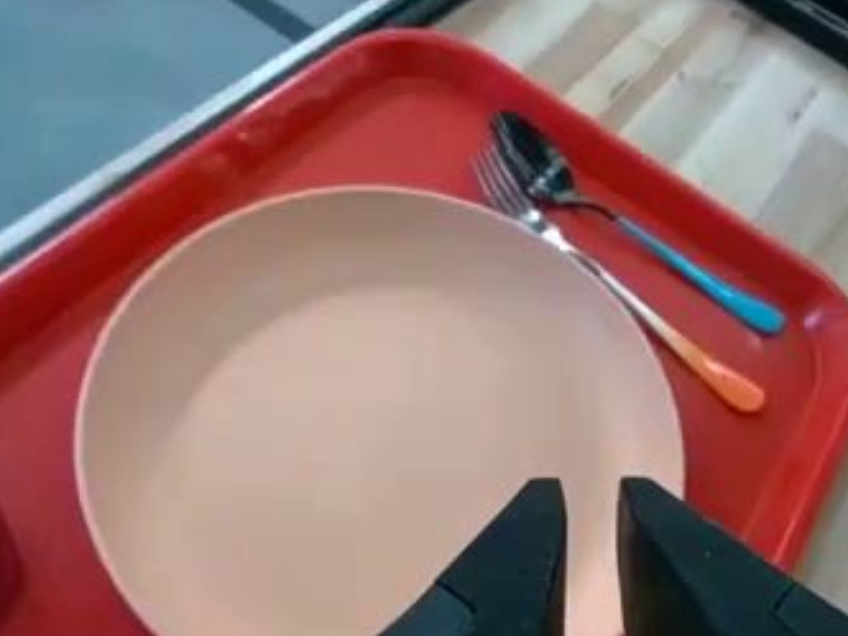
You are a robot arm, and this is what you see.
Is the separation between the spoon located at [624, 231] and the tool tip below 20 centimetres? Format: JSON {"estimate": false}
